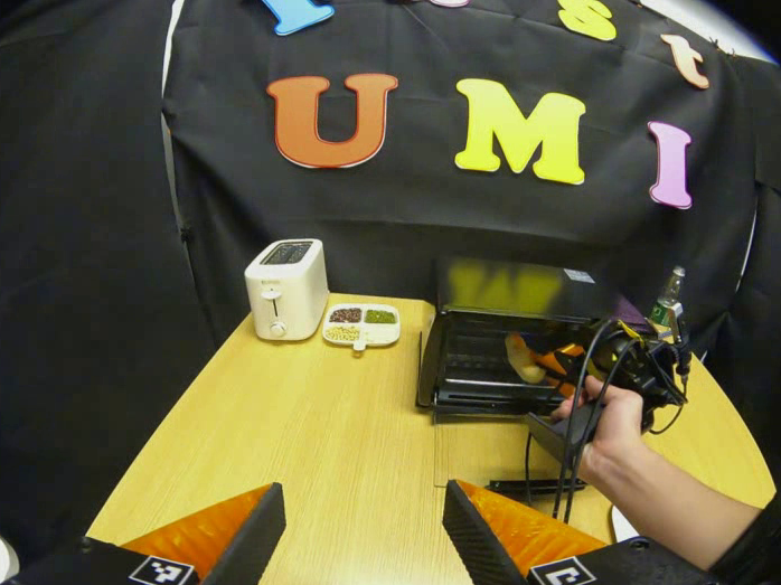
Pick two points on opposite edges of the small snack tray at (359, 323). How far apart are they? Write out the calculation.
Real span: about 14.4 cm
Edge pixels: (322, 327), (400, 327)
Span in pixels = 400 - 322 = 78 px
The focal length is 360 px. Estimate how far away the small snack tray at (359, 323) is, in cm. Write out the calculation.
Distance = focal length * real span / span in pixels = 360 * 14.4 / 78 = 66.5 cm
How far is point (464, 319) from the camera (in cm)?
40.7
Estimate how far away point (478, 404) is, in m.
0.475
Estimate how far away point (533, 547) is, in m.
0.085
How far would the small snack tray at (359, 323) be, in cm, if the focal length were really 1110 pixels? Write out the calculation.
Distance = focal length * real span / span in pixels = 1110 * 14.4 / 78 = 204.9 cm
